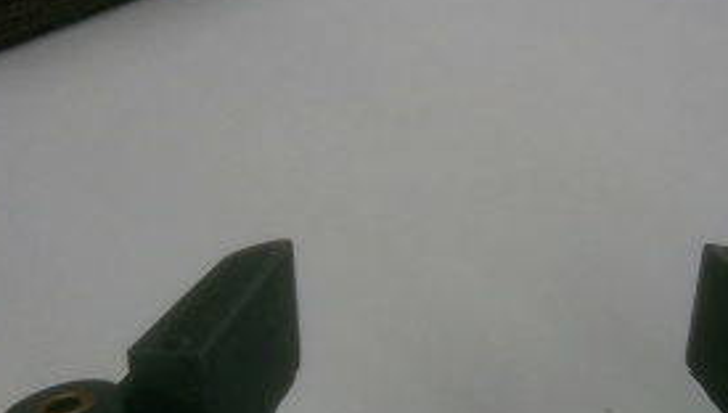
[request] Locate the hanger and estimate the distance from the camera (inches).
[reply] No hanger in this image.
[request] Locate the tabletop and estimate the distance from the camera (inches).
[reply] [477, 117], 11.6 inches
